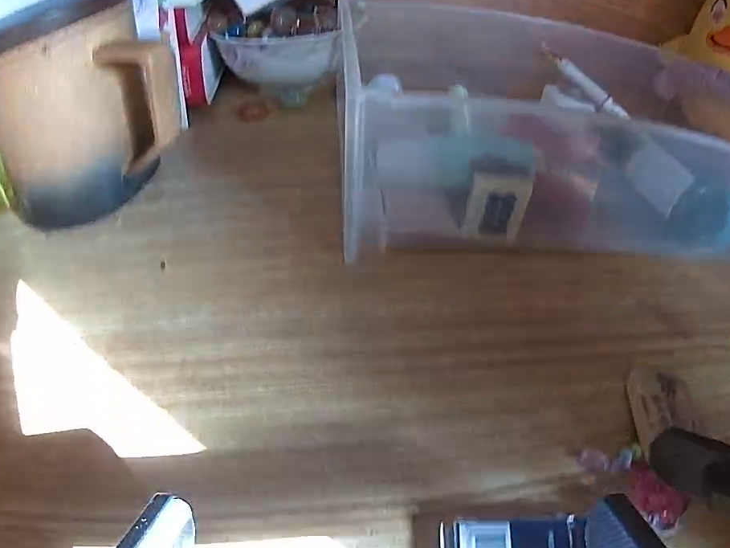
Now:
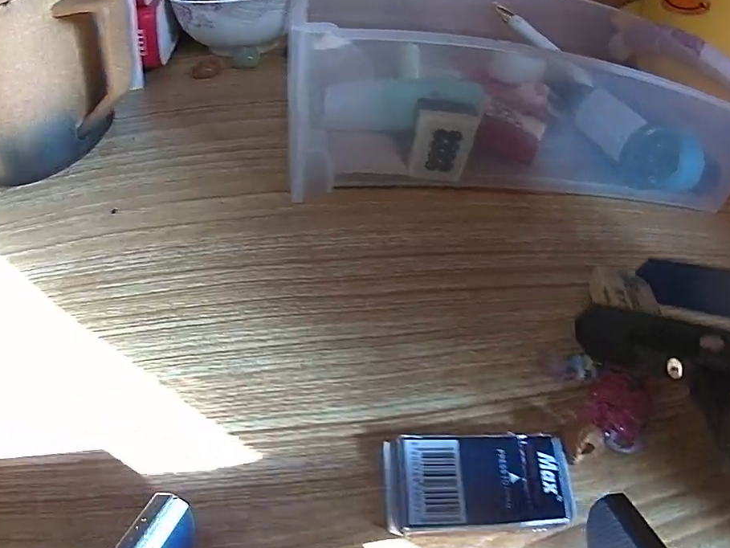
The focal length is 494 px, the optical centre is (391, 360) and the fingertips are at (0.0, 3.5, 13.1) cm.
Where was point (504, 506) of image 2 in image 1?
out of view
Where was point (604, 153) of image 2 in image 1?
[655, 211]
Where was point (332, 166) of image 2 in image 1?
[385, 227]
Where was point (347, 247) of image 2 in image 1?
[402, 316]
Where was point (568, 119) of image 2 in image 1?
[619, 172]
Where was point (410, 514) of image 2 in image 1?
out of view
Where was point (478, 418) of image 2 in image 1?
[528, 497]
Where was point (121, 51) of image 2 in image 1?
[167, 99]
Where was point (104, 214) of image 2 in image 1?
[153, 268]
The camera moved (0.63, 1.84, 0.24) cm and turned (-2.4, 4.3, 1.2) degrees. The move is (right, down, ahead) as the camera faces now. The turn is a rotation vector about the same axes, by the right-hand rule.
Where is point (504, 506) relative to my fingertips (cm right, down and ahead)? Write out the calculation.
Same point in image 1: out of view, so can't triangulate
Estimated depth ≈ 12.7 cm
Right of the camera ≈ 3.1 cm
Down from the camera ≈ 3.9 cm
From the fingertips = (right, down, depth) - fingertips = (3.1, 3.9, 12.7) - (0.0, 3.5, 13.1) = (3.1, 0.4, -0.4) cm
Would closing now pinch that exact spot? maybe
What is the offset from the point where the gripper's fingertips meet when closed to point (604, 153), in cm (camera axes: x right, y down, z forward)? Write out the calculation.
Same point in image 1: (655, 211)
Lens distortion: too large to triangulate
Estimated depth ≈ 20.6 cm
Right of the camera ≈ 10.2 cm
Down from the camera ≈ -9.9 cm
From the fingertips = (right, down, depth) - fingertips = (10.2, -9.9, 20.6) - (0.0, 3.5, 13.1) = (10.2, -13.4, 7.5) cm
Would closing now pinch that exact spot? no
